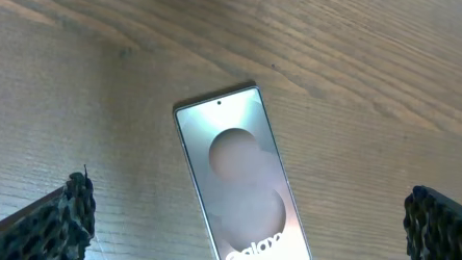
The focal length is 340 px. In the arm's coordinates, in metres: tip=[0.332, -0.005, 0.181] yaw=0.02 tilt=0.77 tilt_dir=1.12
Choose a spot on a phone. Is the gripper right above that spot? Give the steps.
Phone: at (235, 163)
Spot straight below the gripper: (158, 173)
Error right in the image ≈ 0.061 m
Error up in the image ≈ 0.009 m
Image right, in the arm's axes = (cos(yaw), sin(yaw)) = (cos(0.02), sin(0.02)) = (1.000, 0.020)
Image up, in the arm's axes = (-sin(yaw), cos(yaw)) = (-0.020, 1.000)
Move = error right × image right + error up × image up = 0.061 × (1.000, 0.020) + 0.009 × (-0.020, 1.000) = (0.061, 0.010) m
Goal = tip + move = (0.332, -0.005) + (0.061, 0.010) = (0.393, 0.005) m
Distance to move = √(0.061² + 0.010²) = 0.062 m
Lined up (within 0.02 m)? 0.062 ≥ 0.02, so no
